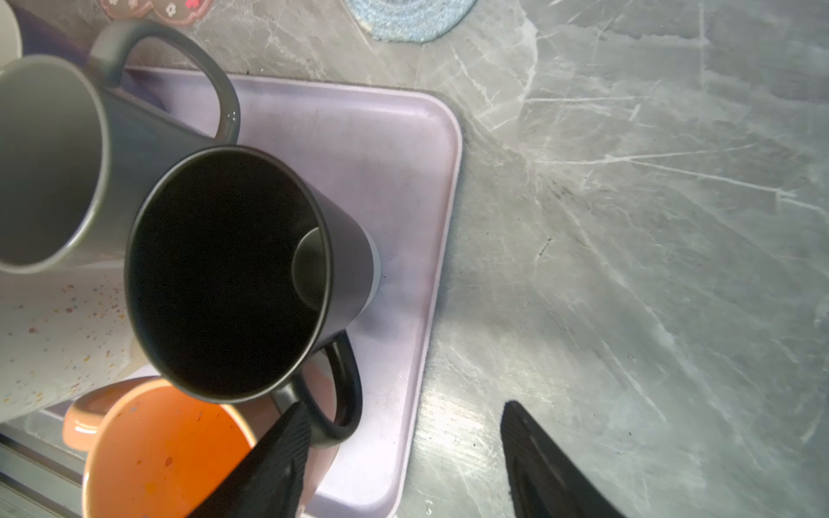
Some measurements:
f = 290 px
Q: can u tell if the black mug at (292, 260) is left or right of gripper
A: left
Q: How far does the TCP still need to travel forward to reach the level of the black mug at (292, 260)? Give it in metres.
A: 0.117 metres
